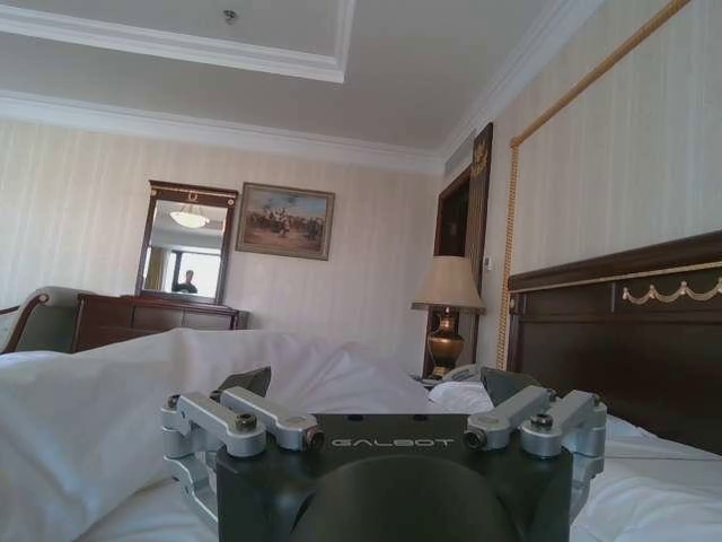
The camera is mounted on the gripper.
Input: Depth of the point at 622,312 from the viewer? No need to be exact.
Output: ~1.4 m
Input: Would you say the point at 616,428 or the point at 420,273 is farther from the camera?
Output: the point at 420,273
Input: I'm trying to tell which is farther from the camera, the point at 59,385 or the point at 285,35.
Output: the point at 285,35
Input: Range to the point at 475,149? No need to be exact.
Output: ~3.1 m
